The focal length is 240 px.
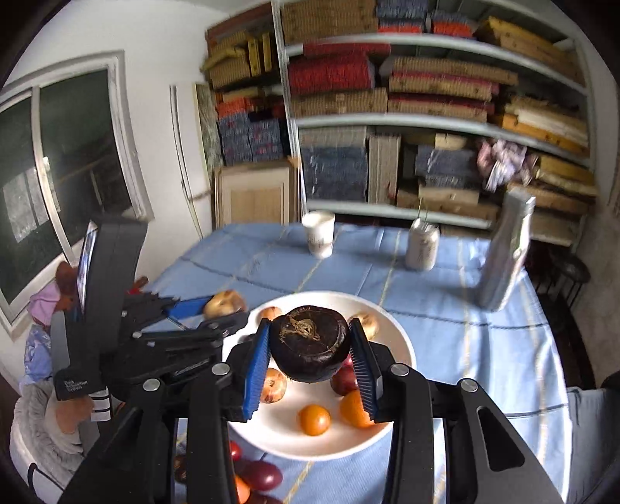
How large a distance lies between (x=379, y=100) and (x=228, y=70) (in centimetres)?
104.0

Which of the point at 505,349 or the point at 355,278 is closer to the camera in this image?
the point at 505,349

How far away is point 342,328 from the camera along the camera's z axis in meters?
0.107

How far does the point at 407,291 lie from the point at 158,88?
5.487ft

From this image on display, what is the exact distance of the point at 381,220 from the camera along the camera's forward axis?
4.413 feet

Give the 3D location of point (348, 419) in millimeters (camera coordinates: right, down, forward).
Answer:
(38, 158, 205)

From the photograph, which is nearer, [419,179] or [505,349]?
[505,349]

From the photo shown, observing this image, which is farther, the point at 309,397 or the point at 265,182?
the point at 265,182

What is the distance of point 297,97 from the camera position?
109.2cm

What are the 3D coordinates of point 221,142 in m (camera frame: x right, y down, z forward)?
(-0.663, -0.896, 1.510)

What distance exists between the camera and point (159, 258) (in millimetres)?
1291

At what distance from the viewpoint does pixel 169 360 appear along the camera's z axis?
0.115 m

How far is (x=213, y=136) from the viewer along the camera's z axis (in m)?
1.443

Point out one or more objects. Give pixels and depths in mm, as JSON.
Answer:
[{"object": "dark purple-brown fruit", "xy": [309, 342], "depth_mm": 99}, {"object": "plate", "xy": [399, 337], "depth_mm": 292}]

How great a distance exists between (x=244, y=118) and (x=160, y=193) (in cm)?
73.9

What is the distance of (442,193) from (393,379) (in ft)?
4.233

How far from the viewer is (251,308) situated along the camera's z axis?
1.373 ft

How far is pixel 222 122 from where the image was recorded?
1.408 m
